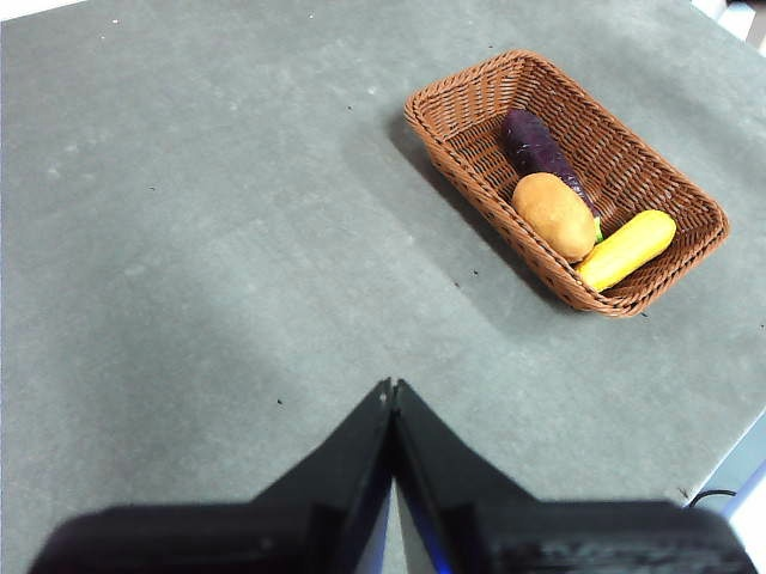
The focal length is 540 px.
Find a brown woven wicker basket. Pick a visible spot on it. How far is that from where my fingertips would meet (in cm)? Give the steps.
Where the fingertips would meet: pixel (391, 397), depth ≈ 13.3 cm
Brown woven wicker basket: pixel (455, 154), depth ≈ 50.2 cm
Ahead = object depth − fingertip depth = 50.2 − 13.3 = 36.9 cm
Right of the fingertips ≈ 5.8 cm
Down from the fingertips ≈ -15.0 cm
Straight-line distance = √(ahead² + right² + down²) = √(36.9² + 5.8² + (-15.0)²) = 40.3 cm
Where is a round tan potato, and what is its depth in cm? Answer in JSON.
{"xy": [558, 215], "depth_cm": 48.9}
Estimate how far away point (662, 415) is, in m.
0.465
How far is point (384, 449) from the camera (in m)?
0.110
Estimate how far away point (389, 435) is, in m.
0.112
